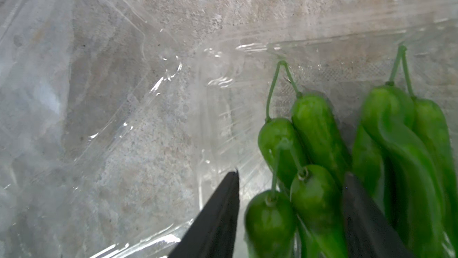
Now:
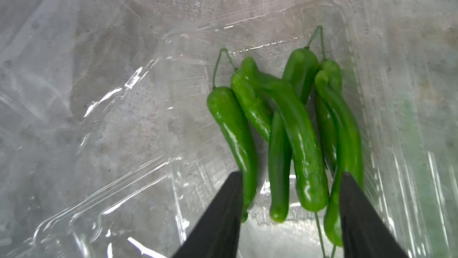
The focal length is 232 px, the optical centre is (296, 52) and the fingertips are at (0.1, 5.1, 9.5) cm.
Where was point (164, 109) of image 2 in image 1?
[175, 154]
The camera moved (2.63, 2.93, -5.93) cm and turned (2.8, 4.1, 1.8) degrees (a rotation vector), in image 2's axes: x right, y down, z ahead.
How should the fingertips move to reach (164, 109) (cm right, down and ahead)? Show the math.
Same point in image 1: (175, 154)
Lens distortion: small
Corrected for the turn = (175, 154) rotated by (-2.8, -4.1, -1.8) degrees = (153, 177)
Disparity in y = 177 - 109 = 68 px
Pixels from centre = 177 - 52 = 125 px
Depth = (focal length * move down - pixels from centre * move ahead) / disparity = (232 * 2.93 - 125 * (-5.93)) / 68 = (679.76 - (-741.25)) / 68 = 1421.01 / 68 = 20.9 cm
Right of the camera ≈ -11.9 cm
Down from the camera ≈ 4.8 cm
From the fingertips = (right, down, depth) - fingertips = (-11.9, 4.8, 20.9) - (0.1, 5.1, 9.5) = (-12.0, -0.3, 11.4) cm
Would closing now pinch that exact spot? no
